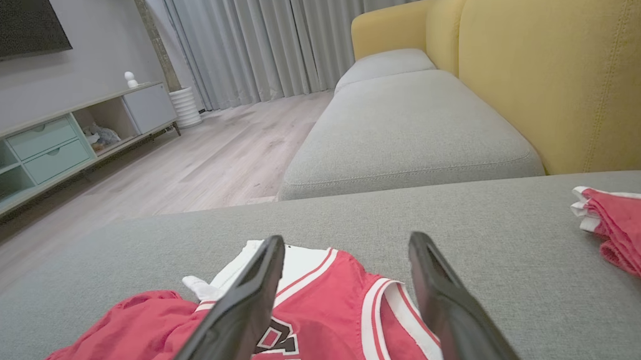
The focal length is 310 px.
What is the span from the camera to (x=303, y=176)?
0.69 meters

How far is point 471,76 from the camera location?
1.22 metres

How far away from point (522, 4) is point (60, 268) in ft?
3.49

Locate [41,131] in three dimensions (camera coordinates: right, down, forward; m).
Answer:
(-1.643, -0.286, 1.920)

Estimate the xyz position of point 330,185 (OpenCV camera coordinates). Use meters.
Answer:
(0.022, 0.013, 0.649)

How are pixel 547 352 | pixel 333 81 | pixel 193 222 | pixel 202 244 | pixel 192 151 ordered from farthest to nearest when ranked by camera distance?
1. pixel 333 81
2. pixel 192 151
3. pixel 193 222
4. pixel 202 244
5. pixel 547 352

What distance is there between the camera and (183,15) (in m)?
3.71

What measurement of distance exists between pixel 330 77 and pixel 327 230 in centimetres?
355.9

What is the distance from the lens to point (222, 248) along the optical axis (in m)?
0.41

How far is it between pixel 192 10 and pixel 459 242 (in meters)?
4.16

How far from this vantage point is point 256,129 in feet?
8.82

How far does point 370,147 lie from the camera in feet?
2.29

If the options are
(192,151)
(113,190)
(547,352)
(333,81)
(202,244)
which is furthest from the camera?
(333,81)

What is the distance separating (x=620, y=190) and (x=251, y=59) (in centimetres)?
387.6

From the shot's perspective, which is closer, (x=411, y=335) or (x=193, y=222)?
(x=411, y=335)

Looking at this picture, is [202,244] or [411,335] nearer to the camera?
[411,335]

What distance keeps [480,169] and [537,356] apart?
17.46 inches

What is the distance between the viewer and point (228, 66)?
3.86 m

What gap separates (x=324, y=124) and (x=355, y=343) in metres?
0.81

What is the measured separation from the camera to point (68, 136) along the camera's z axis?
207.1 cm

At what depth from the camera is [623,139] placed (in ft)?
1.52

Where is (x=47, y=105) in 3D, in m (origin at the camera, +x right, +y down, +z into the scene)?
(-1.897, -0.513, 2.281)

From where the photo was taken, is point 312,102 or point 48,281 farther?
point 312,102
